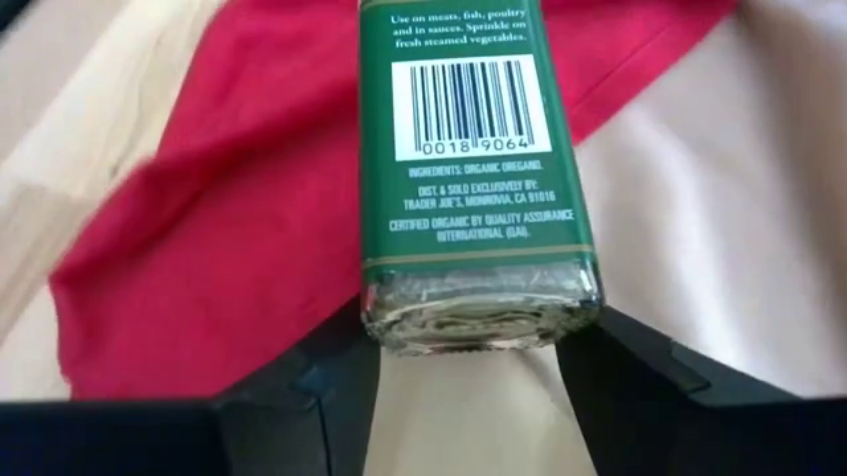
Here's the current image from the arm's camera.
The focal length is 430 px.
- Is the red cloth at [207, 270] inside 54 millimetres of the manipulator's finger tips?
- no
